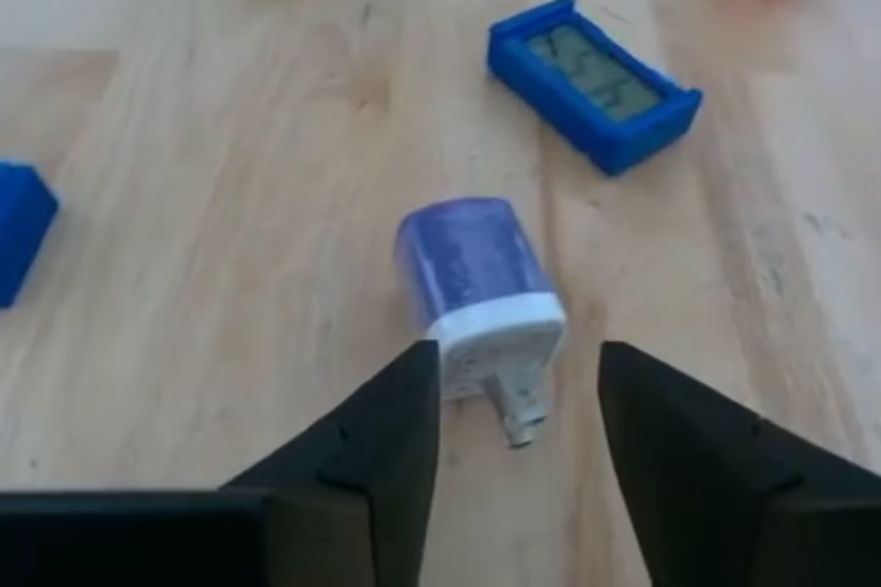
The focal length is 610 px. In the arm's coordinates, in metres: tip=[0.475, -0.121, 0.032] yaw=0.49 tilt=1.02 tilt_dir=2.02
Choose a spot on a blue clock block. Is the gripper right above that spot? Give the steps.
Blue clock block: at (593, 83)
Spot straight below the gripper: (501, 427)
Gap right in the image ≈ 0.030 m
Gap up in the image ≈ 0.102 m
Image right, in the arm's axes = (cos(yaw), sin(yaw)) = (cos(0.49), sin(0.49)) = (0.882, 0.471)
Image up, in the arm's axes = (-sin(yaw), cos(yaw)) = (-0.471, 0.882)
Move = gap right * image right + gap up * image up = 0.030 * (0.882, 0.471) + 0.102 * (-0.471, 0.882) = (-0.022, 0.104) m
New position = tip + move = (0.475, -0.121) + (-0.022, 0.104) = (0.453, -0.017) m
Distance to move = sqrt((-0.022)^2 + 0.104^2) = 0.106 m
Lined up (within 0.02 m)? 0.106 >= 0.02, so no
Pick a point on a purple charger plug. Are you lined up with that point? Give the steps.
Purple charger plug: at (480, 308)
Spot straight below the gripper: (501, 427)
Gap right in the image ≈ -0.006 m
Gap up in the image ≈ 0.012 m
Image right, in the arm's axes = (cos(yaw), sin(yaw)) = (cos(0.49), sin(0.49)) = (0.882, 0.471)
Image up, in the arm's axes = (-sin(yaw), cos(yaw)) = (-0.471, 0.882)
Move = gap right * image right + gap up * image up = -0.006 * (0.882, 0.471) + 0.012 * (-0.471, 0.882) = (-0.011, 0.008) m
New position = tip + move = (0.475, -0.121) + (-0.011, 0.008) = (0.464, -0.113) m
Distance to move = sqrt((-0.011)^2 + 0.008^2) = 0.014 m
Lined up (within 0.02 m)? 0.014 < 0.02, so yes
